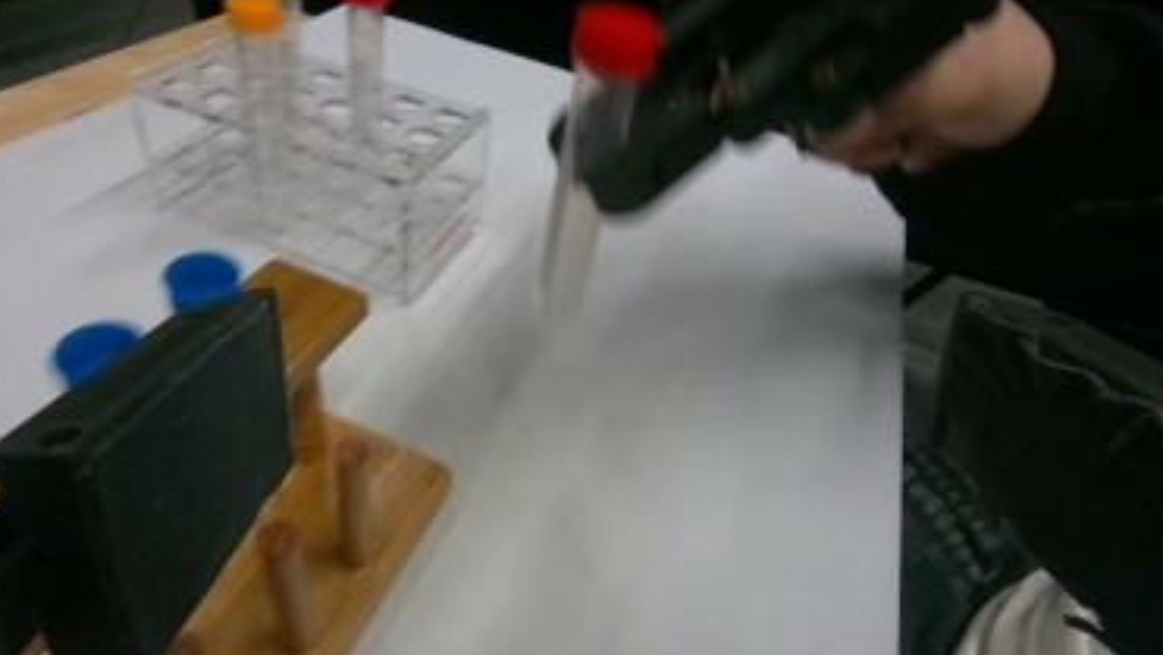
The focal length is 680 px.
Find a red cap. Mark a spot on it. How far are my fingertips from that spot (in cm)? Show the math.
Where the fingertips would meet: at (603, 337), depth ≈ 11.4 cm
Red cap: at (615, 29), depth ≈ 16.6 cm
Ahead = object depth - fingertip depth = 16.6 - 11.4 = 5.2 cm
Right of the fingertips ≈ 0.8 cm
Down from the fingertips ≈ -7.2 cm
Straight-line distance = √(ahead² + right² + down²) = √(5.2² + 0.8² + (-7.2)²) = 8.9 cm
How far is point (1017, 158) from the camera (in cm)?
24.9
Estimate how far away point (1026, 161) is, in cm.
25.0
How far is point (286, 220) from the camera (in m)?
0.353
